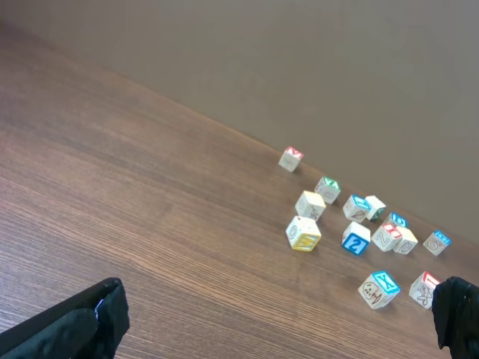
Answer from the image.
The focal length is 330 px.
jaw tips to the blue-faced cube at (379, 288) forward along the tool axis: 20.9 centimeters
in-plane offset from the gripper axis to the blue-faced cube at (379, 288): right: 10.9 centimeters; down: 20.4 centimeters
